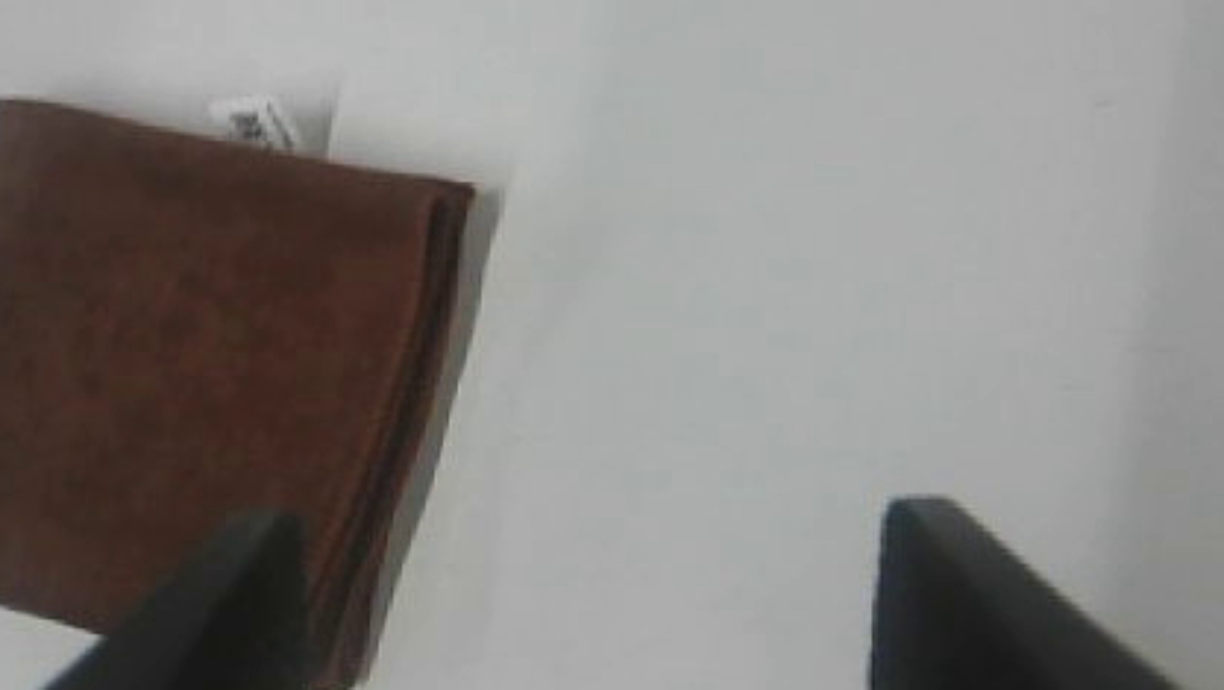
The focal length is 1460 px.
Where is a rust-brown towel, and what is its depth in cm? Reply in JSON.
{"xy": [171, 333], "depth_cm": 41.2}
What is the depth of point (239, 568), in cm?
10.3
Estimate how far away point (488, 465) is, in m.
0.400
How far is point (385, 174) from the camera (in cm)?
41.2
